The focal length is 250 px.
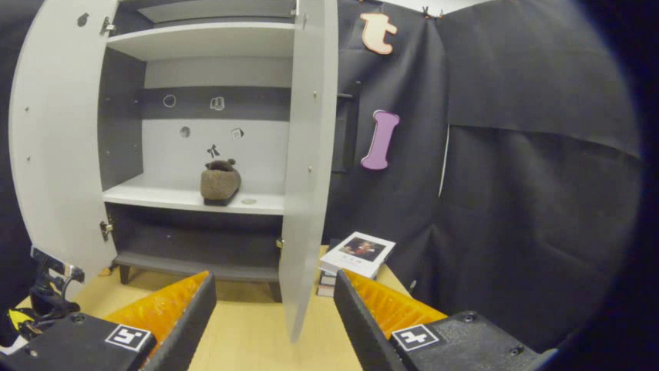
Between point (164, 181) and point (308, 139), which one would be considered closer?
point (308, 139)

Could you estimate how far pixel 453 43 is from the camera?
89.3 centimetres

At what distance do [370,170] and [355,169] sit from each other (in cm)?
7.0

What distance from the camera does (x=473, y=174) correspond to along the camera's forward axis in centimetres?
96.0

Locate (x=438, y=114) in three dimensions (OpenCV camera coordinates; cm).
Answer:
(54.3, -37.0, 106.0)

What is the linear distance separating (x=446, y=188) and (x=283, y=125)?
853 mm

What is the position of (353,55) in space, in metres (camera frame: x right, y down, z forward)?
(0.140, -0.643, 0.955)

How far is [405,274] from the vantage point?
1.30 metres

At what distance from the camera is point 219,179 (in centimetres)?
47.1

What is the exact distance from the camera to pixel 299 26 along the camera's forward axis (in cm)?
36.9

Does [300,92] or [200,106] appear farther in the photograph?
[200,106]

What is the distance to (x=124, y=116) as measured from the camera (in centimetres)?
48.1

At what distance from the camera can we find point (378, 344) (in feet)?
0.25

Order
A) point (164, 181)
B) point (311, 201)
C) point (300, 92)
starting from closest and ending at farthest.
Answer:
point (311, 201), point (300, 92), point (164, 181)

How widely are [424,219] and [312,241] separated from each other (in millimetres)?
1058

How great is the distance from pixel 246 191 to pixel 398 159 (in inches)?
29.37

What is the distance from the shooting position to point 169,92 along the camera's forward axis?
1.996ft

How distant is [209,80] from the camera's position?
63.9 centimetres

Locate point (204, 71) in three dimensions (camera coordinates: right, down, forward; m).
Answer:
(-0.374, -0.416, 0.625)

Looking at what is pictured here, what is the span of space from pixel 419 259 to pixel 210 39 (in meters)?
1.44

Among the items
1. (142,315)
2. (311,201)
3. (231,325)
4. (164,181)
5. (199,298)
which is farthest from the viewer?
(164,181)

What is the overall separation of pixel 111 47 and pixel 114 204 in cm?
48.3

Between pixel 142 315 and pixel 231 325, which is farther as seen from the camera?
pixel 231 325
